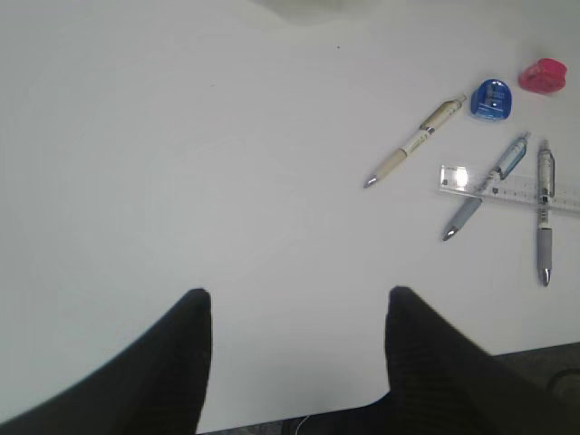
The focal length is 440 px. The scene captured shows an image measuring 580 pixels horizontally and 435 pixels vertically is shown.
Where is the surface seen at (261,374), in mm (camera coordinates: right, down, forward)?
(-26, 153, 399)

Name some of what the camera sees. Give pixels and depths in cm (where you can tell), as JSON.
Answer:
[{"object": "clear ruler", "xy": [507, 186]}, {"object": "blue pencil sharpener", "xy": [492, 98], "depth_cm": 46.1}]

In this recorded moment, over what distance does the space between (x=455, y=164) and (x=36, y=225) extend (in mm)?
411

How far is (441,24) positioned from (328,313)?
1.110 ft

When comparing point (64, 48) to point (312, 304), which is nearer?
point (312, 304)

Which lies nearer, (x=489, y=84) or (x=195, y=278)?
(x=195, y=278)

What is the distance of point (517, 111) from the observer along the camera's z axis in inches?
18.73

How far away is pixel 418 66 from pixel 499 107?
0.307 feet

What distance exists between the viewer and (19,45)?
1.526ft

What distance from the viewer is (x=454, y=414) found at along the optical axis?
0.07m

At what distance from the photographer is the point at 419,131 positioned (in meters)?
0.46

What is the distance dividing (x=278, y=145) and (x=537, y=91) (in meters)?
0.28

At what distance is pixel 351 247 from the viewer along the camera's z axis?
43.0 cm

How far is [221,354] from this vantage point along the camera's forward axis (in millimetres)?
401

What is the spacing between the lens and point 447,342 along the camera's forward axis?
89 millimetres

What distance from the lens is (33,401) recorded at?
0.39 meters

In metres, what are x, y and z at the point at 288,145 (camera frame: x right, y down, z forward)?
(-0.002, -0.059, 0.452)
